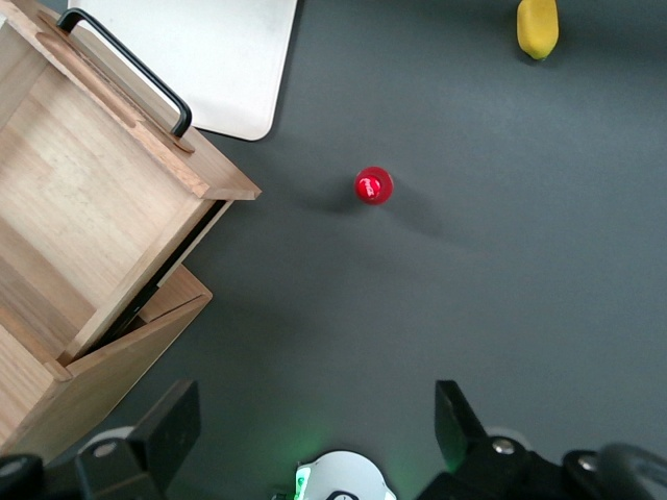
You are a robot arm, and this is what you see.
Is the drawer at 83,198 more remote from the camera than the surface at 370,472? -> no
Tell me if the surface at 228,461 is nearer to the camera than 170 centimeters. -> yes
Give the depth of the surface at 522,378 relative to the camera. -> approx. 67.0 centimeters
